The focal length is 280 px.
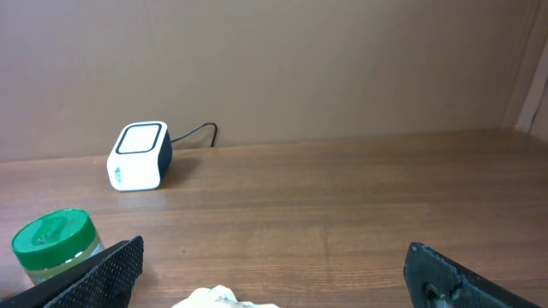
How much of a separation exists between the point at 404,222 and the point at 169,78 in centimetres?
50.6

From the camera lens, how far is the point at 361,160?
532 millimetres

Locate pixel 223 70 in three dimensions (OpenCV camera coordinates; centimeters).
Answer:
(-9.7, -16.9, 56.9)

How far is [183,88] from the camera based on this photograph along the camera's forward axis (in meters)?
0.585

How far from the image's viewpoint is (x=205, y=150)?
62.5cm

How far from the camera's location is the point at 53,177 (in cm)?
56.3

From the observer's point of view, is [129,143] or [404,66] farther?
[404,66]

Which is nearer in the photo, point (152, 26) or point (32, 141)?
point (152, 26)

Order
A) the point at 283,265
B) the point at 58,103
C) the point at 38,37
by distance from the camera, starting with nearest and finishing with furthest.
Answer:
the point at 283,265 → the point at 38,37 → the point at 58,103

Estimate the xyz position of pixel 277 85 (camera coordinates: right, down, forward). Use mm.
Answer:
(13, -141, 583)

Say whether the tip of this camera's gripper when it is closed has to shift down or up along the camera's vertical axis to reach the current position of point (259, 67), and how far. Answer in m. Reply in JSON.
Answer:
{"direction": "up", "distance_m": 0.210}

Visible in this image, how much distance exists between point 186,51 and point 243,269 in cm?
43.3

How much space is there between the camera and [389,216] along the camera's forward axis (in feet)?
1.261

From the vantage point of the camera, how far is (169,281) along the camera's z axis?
311 millimetres

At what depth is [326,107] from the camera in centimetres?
60.4

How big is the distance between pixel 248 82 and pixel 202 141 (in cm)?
17.5

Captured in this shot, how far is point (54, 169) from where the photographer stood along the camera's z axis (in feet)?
1.942

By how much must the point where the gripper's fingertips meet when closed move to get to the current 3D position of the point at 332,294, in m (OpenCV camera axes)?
(0.063, 0.110, 0.187)

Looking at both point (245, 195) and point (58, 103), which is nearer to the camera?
point (245, 195)

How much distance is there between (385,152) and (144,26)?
0.533 m

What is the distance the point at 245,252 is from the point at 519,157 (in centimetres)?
52.3

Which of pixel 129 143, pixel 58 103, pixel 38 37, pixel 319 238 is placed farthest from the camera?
pixel 58 103

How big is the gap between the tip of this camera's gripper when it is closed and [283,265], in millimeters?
245

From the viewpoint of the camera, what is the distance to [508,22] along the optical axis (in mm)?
527

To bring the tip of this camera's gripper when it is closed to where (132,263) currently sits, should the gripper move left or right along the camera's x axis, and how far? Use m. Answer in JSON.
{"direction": "left", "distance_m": 0.046}

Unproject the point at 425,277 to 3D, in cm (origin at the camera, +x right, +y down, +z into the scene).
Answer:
(4.6, 3.7, 8.2)

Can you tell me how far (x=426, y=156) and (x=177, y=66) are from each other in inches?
20.53
